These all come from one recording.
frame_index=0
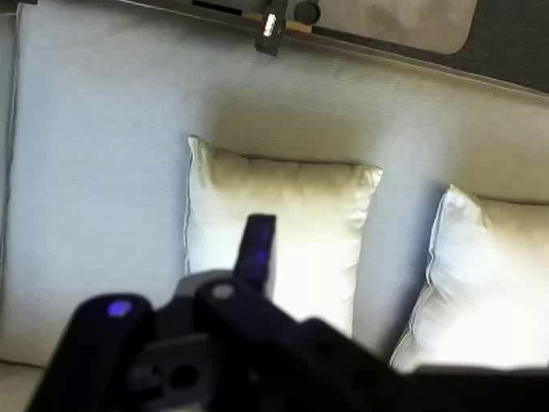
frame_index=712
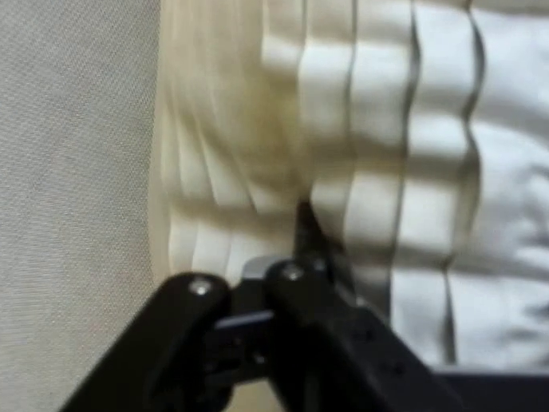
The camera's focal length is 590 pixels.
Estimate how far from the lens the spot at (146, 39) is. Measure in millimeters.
About 333mm from the camera.
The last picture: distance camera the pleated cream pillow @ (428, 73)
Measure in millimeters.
Roughly 125mm from the viewpoint.
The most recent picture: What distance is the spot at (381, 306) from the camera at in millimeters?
Around 141mm.
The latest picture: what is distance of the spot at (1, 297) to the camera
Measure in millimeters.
Looks like 355mm.
